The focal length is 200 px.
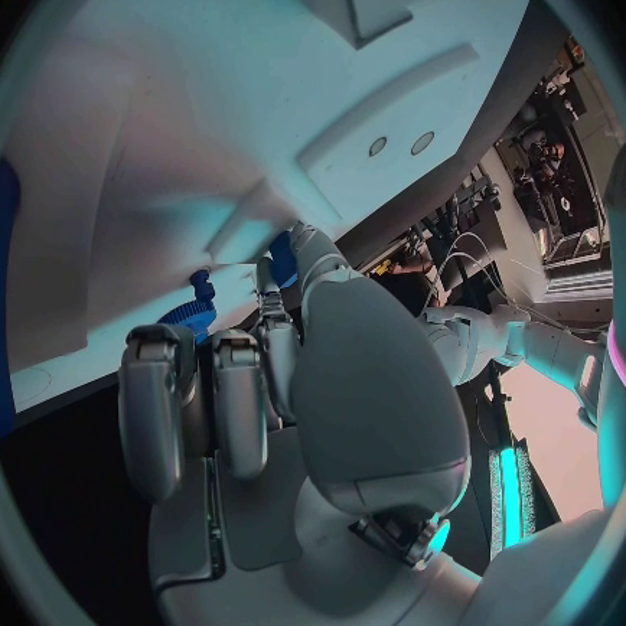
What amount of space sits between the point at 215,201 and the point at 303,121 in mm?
47

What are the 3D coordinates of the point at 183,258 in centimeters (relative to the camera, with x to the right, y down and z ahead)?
(-7.2, -2.4, 9.3)

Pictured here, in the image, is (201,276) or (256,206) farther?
(201,276)

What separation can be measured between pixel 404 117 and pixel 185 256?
0.438 feet

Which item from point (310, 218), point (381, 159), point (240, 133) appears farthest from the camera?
point (310, 218)

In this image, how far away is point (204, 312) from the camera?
147 mm

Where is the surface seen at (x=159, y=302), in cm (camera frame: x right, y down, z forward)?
(-10.5, -0.6, 10.9)

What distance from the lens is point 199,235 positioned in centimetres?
8.8

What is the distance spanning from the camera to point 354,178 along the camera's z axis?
11.3 centimetres

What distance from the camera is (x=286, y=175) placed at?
8.9 cm

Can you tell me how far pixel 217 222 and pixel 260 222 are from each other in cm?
2.4

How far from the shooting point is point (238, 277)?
16.5 centimetres

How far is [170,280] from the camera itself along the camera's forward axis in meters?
0.101

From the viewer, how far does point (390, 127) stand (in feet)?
0.265

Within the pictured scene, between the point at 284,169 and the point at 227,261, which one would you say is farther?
the point at 227,261

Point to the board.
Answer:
(146, 155)

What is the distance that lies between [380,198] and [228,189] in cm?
15.2

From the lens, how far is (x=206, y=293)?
116 millimetres
